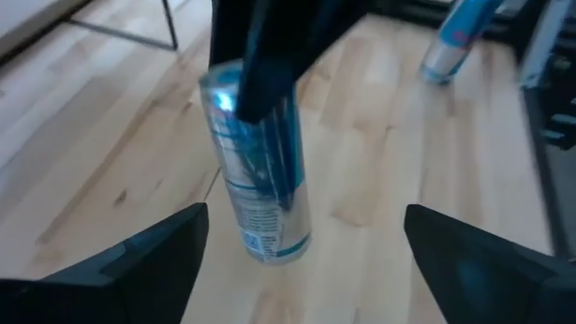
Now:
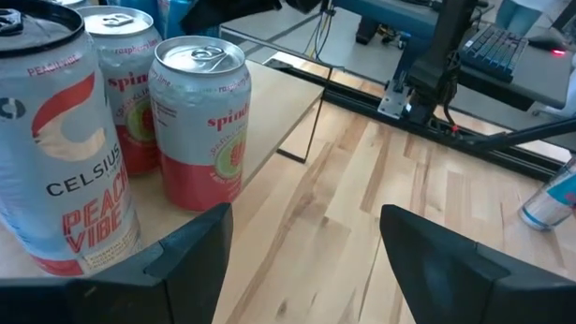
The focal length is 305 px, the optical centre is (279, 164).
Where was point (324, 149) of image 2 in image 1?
[201, 33]
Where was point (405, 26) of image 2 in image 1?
out of view
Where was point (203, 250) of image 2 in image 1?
on the gripper
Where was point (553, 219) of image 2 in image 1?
[448, 67]
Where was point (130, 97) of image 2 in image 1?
out of view
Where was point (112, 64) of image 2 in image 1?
out of view
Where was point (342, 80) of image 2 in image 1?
out of view
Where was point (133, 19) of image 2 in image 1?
out of view
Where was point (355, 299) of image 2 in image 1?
[206, 177]
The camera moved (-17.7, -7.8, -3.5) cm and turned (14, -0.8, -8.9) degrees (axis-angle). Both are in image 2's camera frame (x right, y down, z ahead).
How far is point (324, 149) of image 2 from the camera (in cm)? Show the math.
Same point in image 1: (201, 33)
Lens distortion: small
Without the rotation = (201, 33) rotated by (-14, 0.8, 8.9) degrees = (225, 105)
Parallax in x = 225 − 324 = -99 px
Pixels from centre = 225 − 279 = -54 px
Depth = (focal length × move right − pixels from centre × move ahead) / parallax = (305 × (-17.7) − (-54) × (-3.5)) / (-99) = (-5398.5 − 189) / (-99) = -5587.5 / (-99) = 56.4 cm
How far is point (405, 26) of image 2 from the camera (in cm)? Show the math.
Same point in image 1: out of view, so can't triangulate
Depth ≈ 90.5 cm
